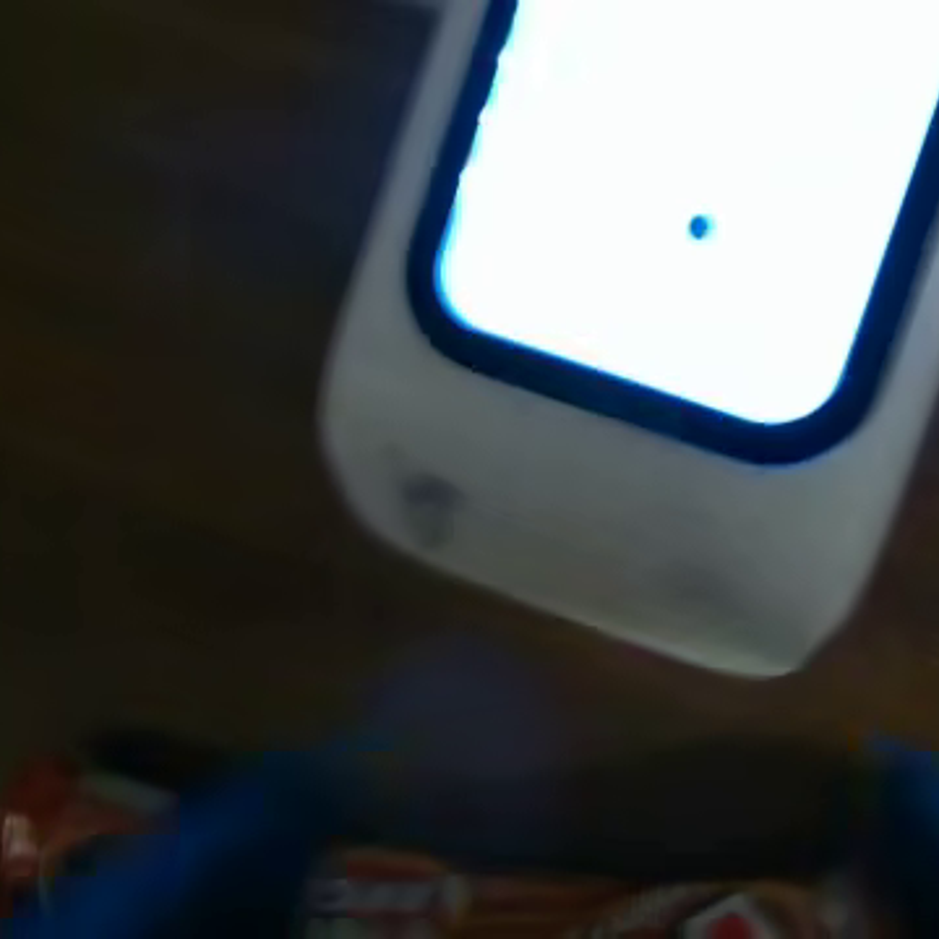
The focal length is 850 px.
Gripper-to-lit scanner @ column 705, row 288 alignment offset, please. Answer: 1.7 cm right and 4.3 cm up
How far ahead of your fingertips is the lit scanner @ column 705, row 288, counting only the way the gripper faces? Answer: ~5.4 cm
